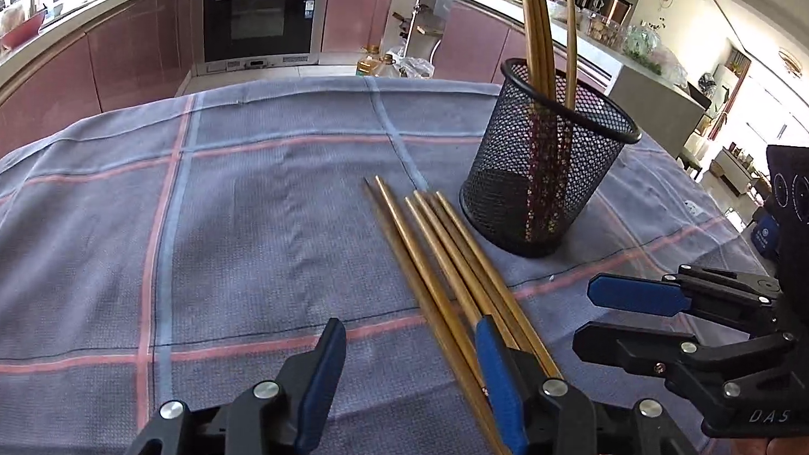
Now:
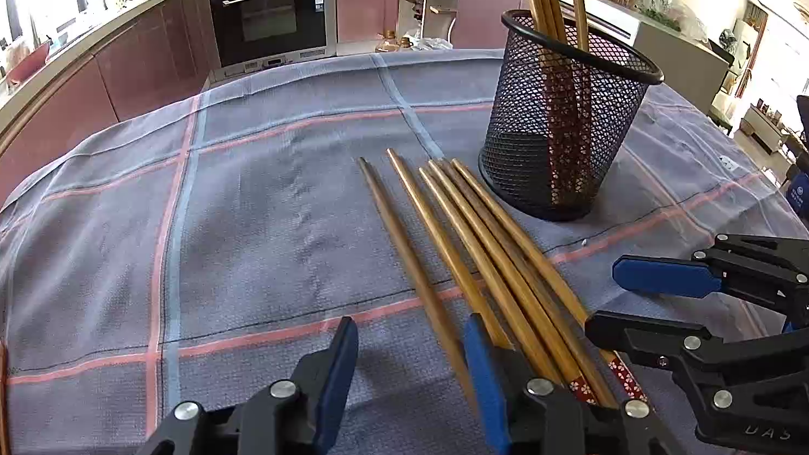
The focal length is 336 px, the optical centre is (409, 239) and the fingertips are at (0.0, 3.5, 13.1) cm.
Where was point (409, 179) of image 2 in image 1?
[395, 206]
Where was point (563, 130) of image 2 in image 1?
[542, 174]
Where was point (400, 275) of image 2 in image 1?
[385, 297]
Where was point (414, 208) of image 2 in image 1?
[398, 235]
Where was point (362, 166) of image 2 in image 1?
[352, 189]
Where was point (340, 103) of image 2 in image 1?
[333, 123]
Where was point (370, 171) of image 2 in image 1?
[359, 195]
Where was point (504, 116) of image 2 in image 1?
[489, 156]
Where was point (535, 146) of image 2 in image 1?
[514, 185]
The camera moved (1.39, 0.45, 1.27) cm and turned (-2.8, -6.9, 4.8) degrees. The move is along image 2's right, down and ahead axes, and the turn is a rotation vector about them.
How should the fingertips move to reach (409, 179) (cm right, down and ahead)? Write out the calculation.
In image 1: (395, 206)
Lens distortion: small
Without the rotation = (395, 206) rotated by (2.8, 6.9, -4.8) degrees = (432, 189)
Shift in x = 432 - 409 = 23 px
Pixels from centre = 432 - 409 = 23 px
Depth = (focal length · move right - pixels from centre · move ahead) / shift = (336 · 1.39 - 23 · 1.27) / 23 = (467.04 - 29.21) / 23 = 437.83 / 23 = 19.0 cm
Right of the camera = (x - centre x) · depth / focal length = (409 - 409) · 19.0 / 336 = 0.0 cm
Down from the camera = (y - centre y) · depth / focal length = (179 - 239) · 19.0 / 336 = -3.4 cm
Offset = (right, down, depth) - fingertips = (0.0, -3.4, 19.0) - (0.0, 3.5, 13.1) = (0.0, -6.9, 5.9) cm
Between the fingers? no
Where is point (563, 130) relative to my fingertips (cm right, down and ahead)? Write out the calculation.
In image 1: (542, 174)
Lens distortion: too large to triangulate
Depth by eye ≈ 14.2 cm
Right of the camera ≈ 7.3 cm
Down from the camera ≈ -5.2 cm
Offset = (right, down, depth) - fingertips = (7.3, -5.2, 14.2) - (0.0, 3.5, 13.1) = (7.3, -8.7, 1.1) cm
Between the fingers? no
